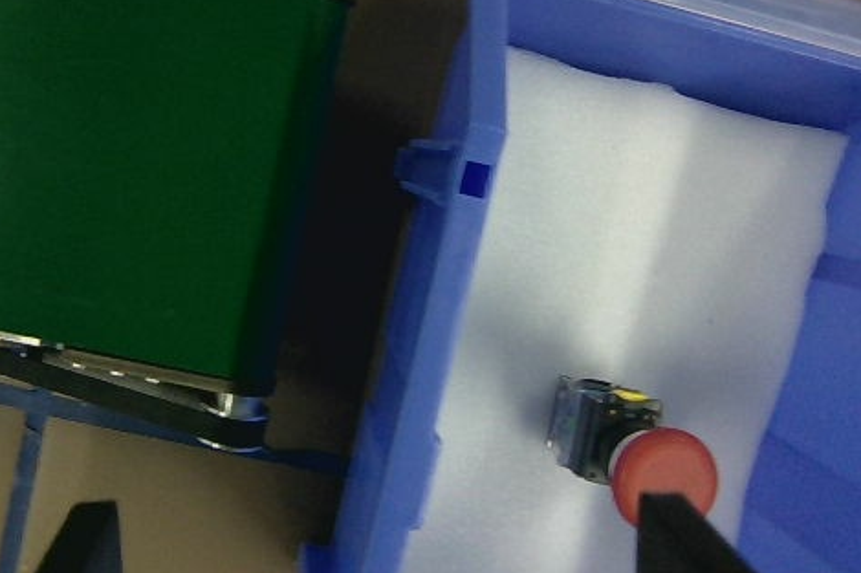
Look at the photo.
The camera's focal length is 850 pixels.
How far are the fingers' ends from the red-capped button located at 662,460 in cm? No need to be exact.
Around 18 cm to the red-capped button located at 662,460.

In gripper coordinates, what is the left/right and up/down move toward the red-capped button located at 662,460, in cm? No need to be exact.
The in-plane displacement from the gripper axis to the red-capped button located at 662,460 amounts to 11 cm right and 5 cm down.

